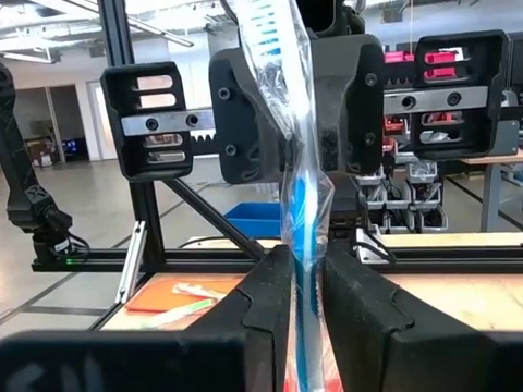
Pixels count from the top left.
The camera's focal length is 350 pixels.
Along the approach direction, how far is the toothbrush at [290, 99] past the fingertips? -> 1.2 cm ahead.
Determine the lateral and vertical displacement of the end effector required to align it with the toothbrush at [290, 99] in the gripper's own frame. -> It's 0.4 cm to the left and 4.6 cm up in the gripper's frame.
